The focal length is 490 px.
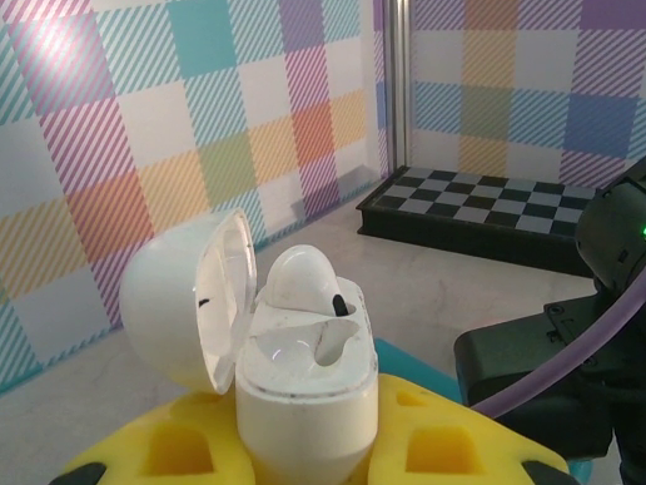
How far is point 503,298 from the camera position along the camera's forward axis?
57.3 cm

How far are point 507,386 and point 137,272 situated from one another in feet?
0.66

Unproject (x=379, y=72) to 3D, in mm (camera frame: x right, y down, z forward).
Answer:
(103, -308, 880)

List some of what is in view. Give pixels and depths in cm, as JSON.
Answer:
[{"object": "seated earbud", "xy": [301, 278], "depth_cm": 8.7}, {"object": "open white case", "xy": [303, 416], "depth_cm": 6.0}, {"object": "lid", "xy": [184, 316], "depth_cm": 6.3}]

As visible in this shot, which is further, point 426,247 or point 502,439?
point 426,247

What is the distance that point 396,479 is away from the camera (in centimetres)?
6.0

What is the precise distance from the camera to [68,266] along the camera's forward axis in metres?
0.55

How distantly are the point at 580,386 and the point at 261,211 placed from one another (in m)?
0.58

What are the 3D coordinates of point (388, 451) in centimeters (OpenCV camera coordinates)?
(0.8, 2.7, 6.5)

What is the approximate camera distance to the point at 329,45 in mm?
766

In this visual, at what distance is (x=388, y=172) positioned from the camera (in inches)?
38.37

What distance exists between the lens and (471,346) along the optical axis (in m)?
0.25

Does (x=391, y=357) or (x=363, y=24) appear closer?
(x=391, y=357)

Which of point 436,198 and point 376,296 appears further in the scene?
point 436,198

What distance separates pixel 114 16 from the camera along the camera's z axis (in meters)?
0.51

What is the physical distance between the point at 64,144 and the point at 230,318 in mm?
515

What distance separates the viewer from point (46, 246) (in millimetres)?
525

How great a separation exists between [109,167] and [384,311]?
1.171 ft
